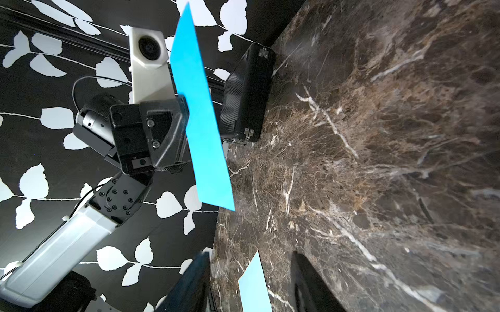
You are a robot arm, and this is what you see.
Operator: Could you work out the full three-part move from my fingertips to the black case at 247,87? Give it in millimetres. A rough figure will do. Write numbers in words.
Robot: Left by four millimetres / up by forty-nine millimetres / forward by three hundred sixty-five millimetres.
Operator: Tell me the sideways distance I'd have to cover to line up with the light blue paper at 256,302. Give it in millimetres. A rough figure will do. Write numbers in words.
Robot: Right by fourteen millimetres.
Operator: distance camera the light blue paper at 256,302
Give it in millimetres. A rough figure will do. Write numbers in words.
Robot: Three hundred twenty-two millimetres.
